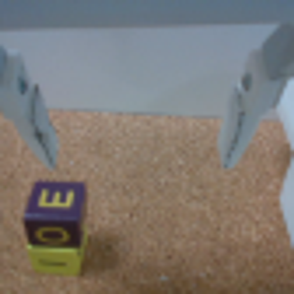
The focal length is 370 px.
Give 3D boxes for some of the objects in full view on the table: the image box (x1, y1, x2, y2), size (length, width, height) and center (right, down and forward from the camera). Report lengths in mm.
yellow block: [28, 231, 88, 276]; [42, 16, 35]; [-63, 83, 274] mm

